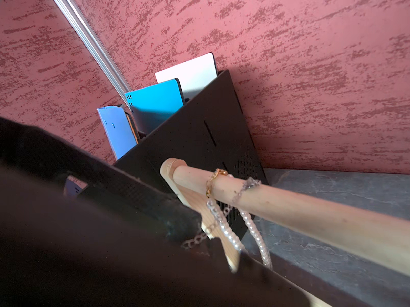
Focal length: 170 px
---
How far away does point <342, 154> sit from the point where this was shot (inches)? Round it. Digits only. 14
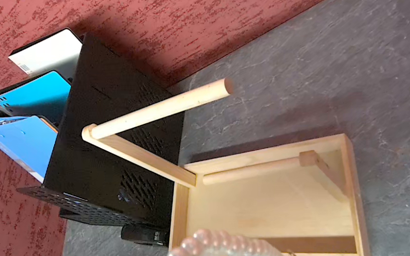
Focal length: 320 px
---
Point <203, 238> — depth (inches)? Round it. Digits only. 4
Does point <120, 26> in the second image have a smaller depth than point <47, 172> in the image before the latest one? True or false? false
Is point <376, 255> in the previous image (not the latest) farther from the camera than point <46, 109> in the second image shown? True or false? false
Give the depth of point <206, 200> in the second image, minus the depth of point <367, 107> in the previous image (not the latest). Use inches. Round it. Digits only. 13
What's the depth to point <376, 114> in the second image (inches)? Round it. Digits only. 19
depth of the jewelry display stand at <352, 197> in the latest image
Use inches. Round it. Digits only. 17
